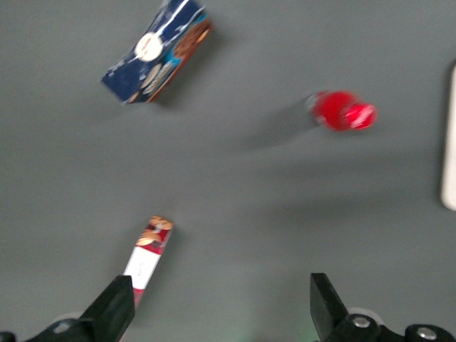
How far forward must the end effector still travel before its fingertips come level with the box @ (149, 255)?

0.316 meters along the approach axis.

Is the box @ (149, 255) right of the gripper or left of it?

Left, that's it.

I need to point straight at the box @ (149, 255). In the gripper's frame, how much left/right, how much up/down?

Move 0.136 meters left and 0.129 meters down.

